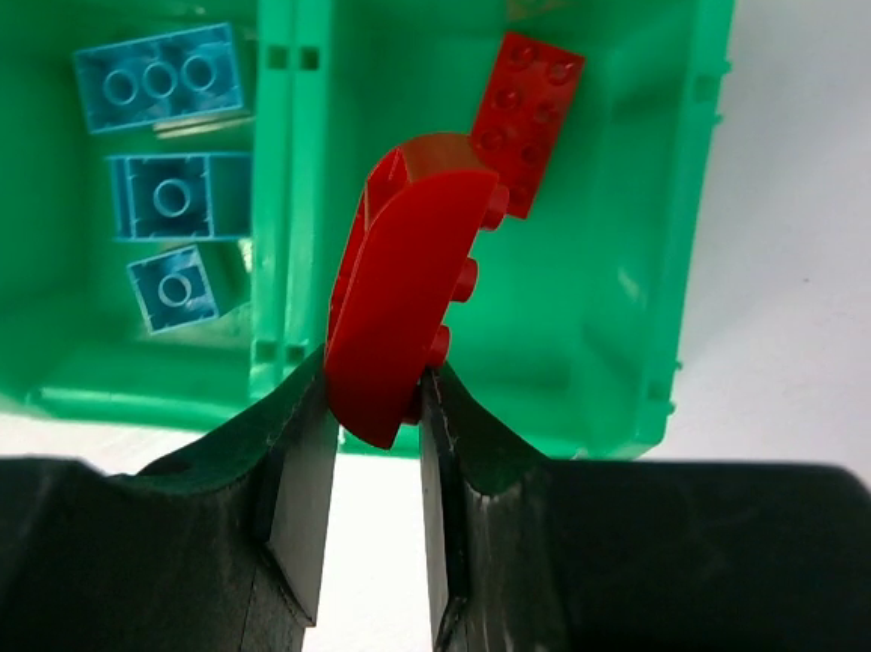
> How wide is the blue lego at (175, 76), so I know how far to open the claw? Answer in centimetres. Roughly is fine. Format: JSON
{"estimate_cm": 3}
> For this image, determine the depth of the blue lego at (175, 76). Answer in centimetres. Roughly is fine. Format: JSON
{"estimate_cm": 23}
